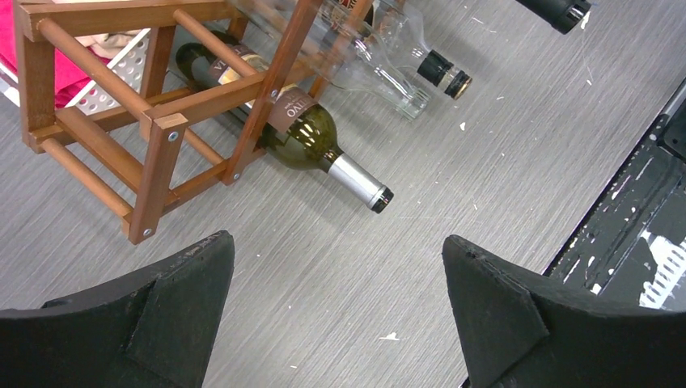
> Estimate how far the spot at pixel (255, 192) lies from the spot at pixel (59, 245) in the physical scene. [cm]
25.0
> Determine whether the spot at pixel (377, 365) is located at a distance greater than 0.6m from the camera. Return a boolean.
False
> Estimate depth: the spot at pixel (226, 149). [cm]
44.7
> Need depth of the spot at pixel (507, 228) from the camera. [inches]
17.3
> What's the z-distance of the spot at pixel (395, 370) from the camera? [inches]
16.3
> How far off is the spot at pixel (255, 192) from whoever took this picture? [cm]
44.0
